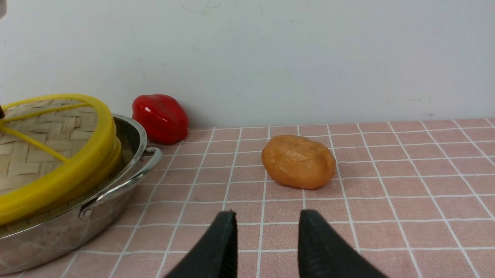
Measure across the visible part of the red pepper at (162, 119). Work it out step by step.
Physical size: about 8.6 cm
Edges: (143, 95), (179, 141)
Apparent size = sqrt((179 - 143)^2 + (141 - 95)^2) = 58 px
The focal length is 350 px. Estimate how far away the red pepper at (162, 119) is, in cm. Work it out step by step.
Distance from the camera = focal length * physical size / apparent size = 350 * 8.6 / 58 = 51.9 cm
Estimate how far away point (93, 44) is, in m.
0.53
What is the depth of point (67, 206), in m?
0.32
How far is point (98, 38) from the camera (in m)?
0.52
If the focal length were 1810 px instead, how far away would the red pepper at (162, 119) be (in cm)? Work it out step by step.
Distance from the camera = focal length * physical size / apparent size = 1810 * 8.6 / 58 = 268.4 cm
